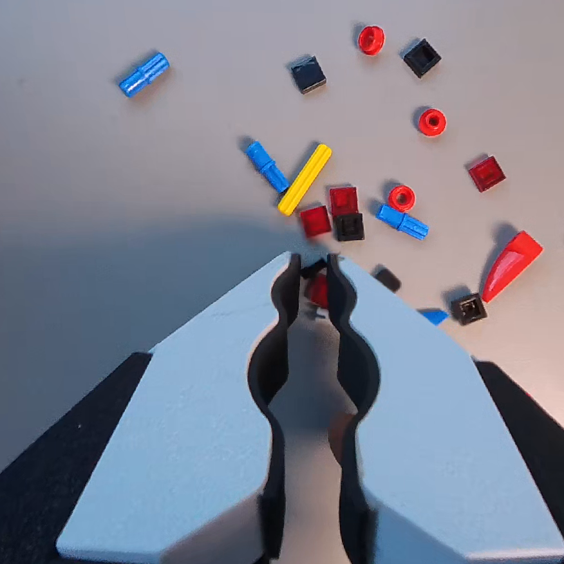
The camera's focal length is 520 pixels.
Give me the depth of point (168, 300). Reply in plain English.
About 6.2 in.

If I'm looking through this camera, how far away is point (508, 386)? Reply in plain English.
3.4 in from the camera.

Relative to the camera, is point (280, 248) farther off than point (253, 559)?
Yes

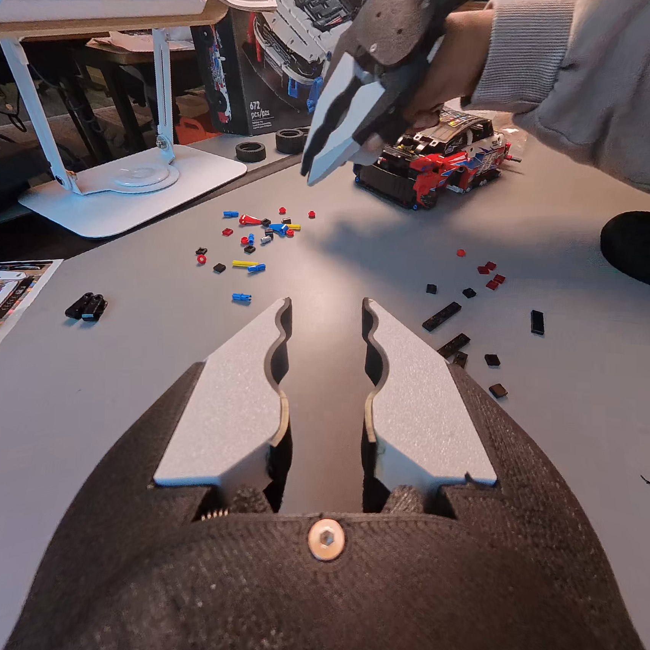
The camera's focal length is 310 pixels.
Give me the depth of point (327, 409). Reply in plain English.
About 7.3 in.

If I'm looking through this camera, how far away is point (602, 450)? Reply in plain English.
6.8 in from the camera.

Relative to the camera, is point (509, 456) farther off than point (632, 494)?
No

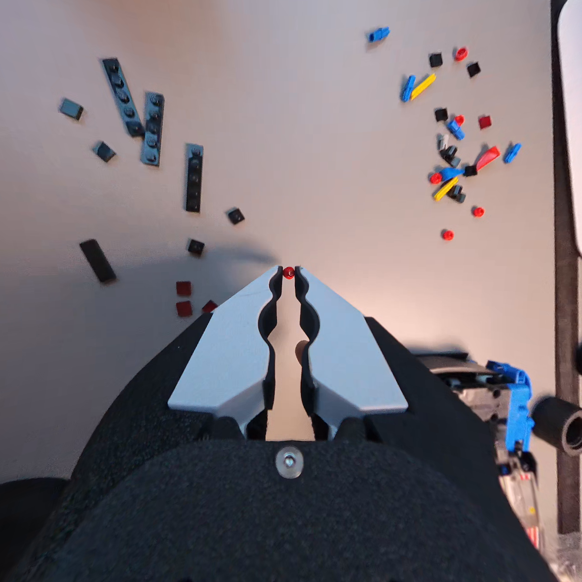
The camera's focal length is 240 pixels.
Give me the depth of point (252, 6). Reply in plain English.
About 5.9 in.

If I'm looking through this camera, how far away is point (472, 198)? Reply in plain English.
7.7 in from the camera.

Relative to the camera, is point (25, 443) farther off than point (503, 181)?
No

